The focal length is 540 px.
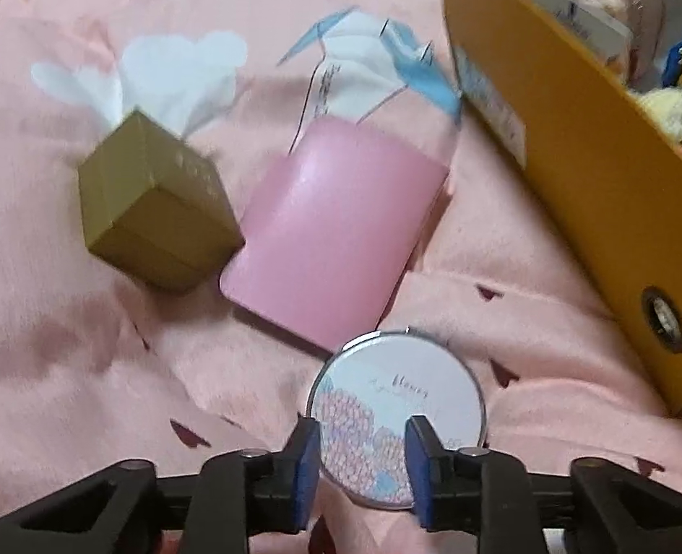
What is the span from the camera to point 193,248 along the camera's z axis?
0.232 metres

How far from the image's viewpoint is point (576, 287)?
23.0 cm

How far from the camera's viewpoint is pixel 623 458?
16.8cm

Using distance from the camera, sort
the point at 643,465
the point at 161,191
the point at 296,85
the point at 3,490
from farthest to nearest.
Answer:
the point at 296,85 → the point at 161,191 → the point at 643,465 → the point at 3,490

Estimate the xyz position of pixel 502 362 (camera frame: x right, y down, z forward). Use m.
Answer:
(0.068, 0.036, 0.218)

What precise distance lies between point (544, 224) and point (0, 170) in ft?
0.815

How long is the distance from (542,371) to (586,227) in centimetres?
6.4

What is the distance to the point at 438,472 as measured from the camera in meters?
0.107

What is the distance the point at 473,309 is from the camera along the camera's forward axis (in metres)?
0.229

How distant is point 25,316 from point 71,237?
0.055m

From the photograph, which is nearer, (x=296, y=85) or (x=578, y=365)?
(x=578, y=365)

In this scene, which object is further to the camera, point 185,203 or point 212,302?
point 212,302

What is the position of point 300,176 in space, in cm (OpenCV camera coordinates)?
(-1.9, -4.8, 25.4)

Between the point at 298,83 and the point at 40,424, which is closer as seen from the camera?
the point at 40,424

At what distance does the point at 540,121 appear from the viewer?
21.0cm

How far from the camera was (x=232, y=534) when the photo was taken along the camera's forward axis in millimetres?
74

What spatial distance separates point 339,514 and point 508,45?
0.640 feet

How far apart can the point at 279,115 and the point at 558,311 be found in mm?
174

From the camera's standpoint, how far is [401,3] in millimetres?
325

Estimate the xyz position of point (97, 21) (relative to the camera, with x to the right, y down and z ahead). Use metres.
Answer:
(-0.189, -0.199, 0.354)

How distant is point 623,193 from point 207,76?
230 mm

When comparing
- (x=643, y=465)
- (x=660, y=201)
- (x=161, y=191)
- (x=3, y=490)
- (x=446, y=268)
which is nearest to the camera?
(x=3, y=490)

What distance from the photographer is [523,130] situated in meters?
0.232
